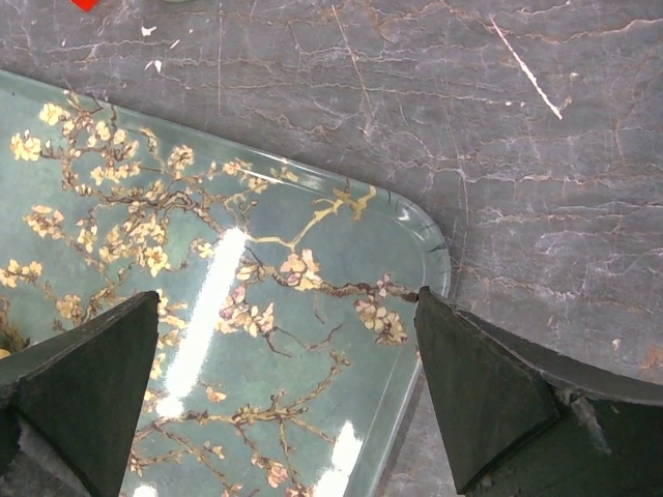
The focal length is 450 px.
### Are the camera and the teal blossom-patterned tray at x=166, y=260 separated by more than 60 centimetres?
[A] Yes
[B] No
[B] No

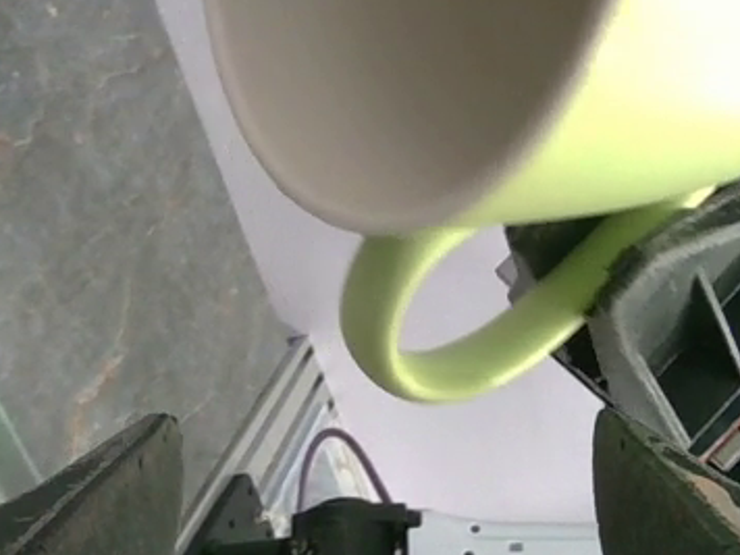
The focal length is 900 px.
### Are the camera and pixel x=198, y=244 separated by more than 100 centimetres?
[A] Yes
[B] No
[B] No

